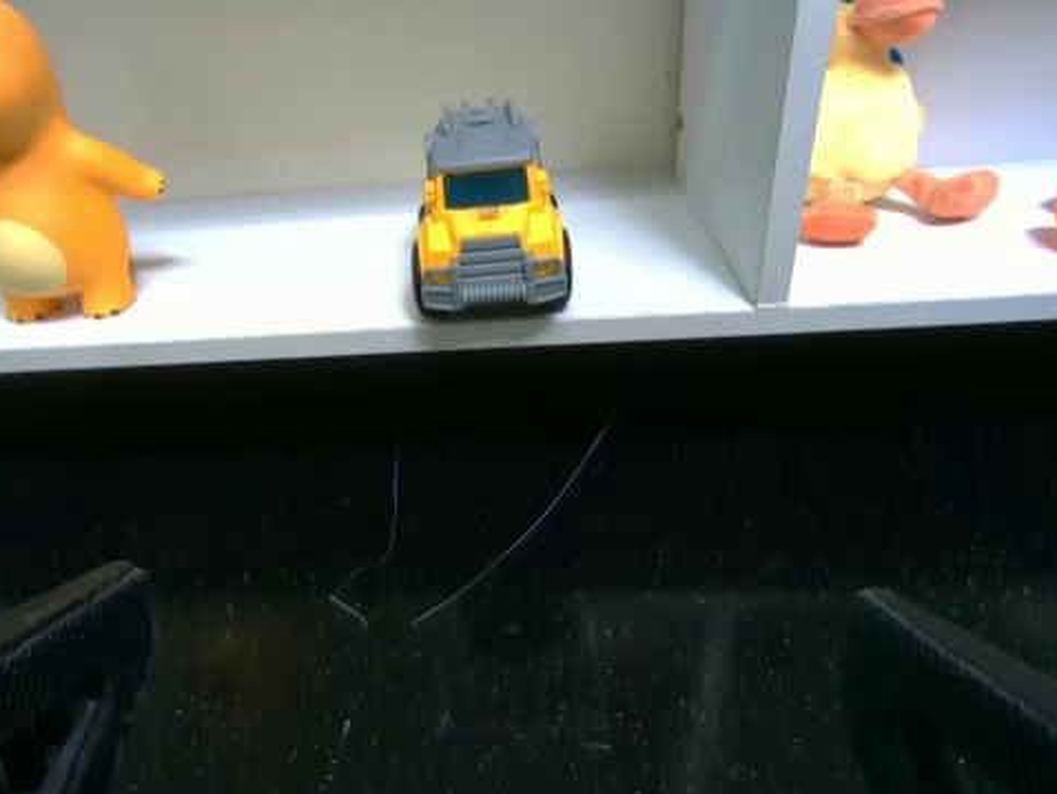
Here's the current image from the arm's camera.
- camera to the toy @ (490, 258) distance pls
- 26.6 cm.
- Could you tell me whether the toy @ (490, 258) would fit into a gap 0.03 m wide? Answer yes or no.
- No.
